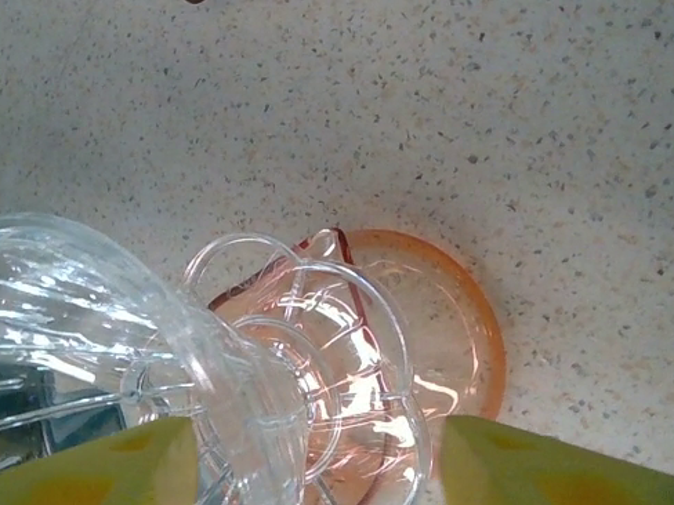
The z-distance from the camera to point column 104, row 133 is 31.6 cm.
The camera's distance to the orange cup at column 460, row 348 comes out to 22.2 cm.
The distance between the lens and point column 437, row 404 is 22.7 cm.
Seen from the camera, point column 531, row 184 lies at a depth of 20.8 cm.
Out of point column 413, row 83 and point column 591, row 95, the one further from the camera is point column 413, row 83.
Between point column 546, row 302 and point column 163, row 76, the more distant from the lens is point column 163, row 76.
